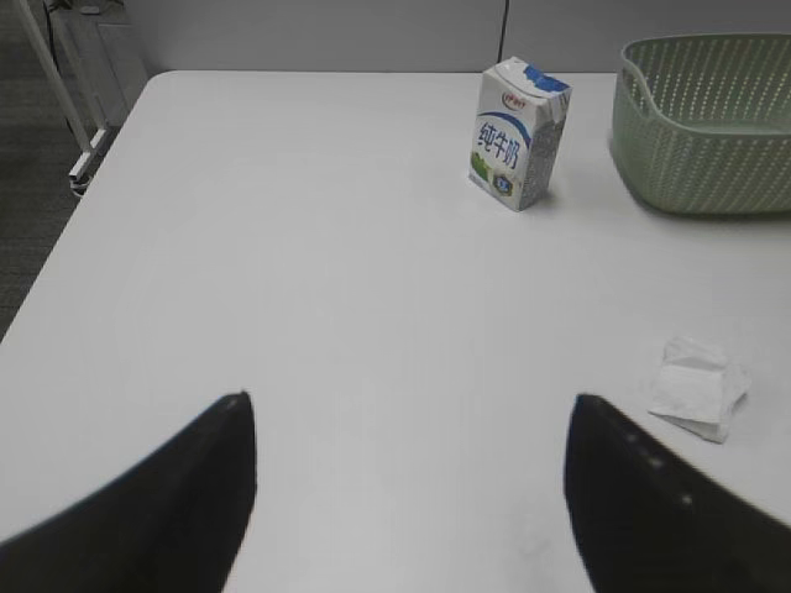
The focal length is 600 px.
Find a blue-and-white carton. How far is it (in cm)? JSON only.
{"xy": [517, 132], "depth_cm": 47.6}
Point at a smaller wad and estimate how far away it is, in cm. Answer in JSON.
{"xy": [700, 389], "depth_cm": 38.4}
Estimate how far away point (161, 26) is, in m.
0.646
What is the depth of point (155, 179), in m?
0.552
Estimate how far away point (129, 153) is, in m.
0.578
